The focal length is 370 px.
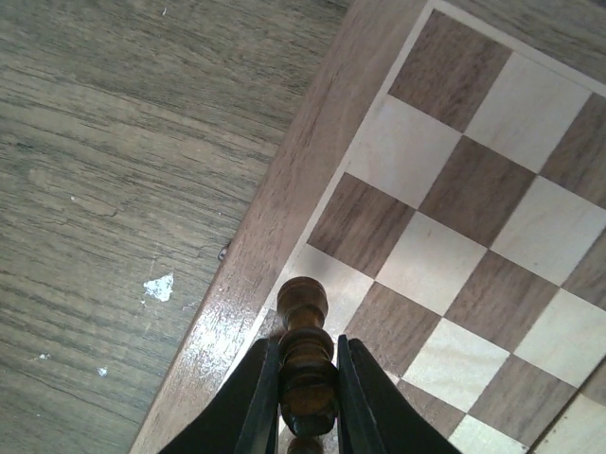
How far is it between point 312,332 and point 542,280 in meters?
0.093

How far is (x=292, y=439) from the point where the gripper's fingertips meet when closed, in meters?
0.086

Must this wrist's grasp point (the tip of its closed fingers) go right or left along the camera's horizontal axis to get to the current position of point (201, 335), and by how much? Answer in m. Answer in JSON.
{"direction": "left", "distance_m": 0.043}

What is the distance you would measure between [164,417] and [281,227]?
103mm

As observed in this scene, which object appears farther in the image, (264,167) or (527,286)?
(264,167)

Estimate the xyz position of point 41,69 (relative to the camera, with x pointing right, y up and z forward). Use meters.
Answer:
(-0.118, 0.072, 0.166)

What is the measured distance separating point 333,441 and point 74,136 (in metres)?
0.180

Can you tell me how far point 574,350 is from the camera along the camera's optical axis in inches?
5.40

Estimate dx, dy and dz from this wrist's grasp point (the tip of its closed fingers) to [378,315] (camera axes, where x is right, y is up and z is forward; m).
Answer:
(0.028, 0.000, 0.049)

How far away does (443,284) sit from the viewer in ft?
0.455

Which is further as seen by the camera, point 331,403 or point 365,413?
point 331,403

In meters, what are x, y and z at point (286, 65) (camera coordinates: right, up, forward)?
(-0.006, 0.068, 0.155)

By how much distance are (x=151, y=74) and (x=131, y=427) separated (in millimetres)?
181

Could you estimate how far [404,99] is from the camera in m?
0.129

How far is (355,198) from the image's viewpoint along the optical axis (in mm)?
137

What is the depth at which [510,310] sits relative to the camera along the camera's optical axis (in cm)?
13.7

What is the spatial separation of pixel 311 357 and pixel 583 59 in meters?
0.129

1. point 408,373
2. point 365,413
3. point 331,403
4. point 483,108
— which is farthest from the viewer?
point 408,373

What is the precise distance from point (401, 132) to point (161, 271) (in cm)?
12.6

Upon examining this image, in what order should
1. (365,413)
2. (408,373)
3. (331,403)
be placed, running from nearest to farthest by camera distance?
(365,413), (331,403), (408,373)

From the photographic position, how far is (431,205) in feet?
0.440

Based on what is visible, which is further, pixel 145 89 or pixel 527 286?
pixel 145 89

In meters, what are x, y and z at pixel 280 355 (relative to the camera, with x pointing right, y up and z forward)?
(-0.005, -0.033, 0.095)

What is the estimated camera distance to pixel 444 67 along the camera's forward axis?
125 mm

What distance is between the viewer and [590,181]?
0.126 m

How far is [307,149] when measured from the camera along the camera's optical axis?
136 mm

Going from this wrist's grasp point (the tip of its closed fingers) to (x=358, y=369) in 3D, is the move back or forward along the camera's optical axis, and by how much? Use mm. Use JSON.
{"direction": "back", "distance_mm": 24}
